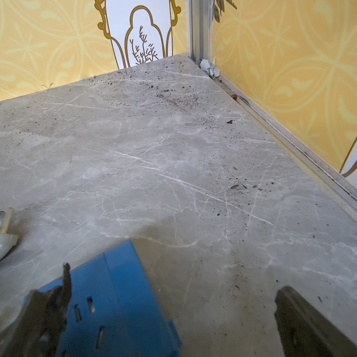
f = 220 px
Question: Distance, please: fingertips to the blue cube socket at x=119, y=298.
Answer: It measures 0.024 meters.

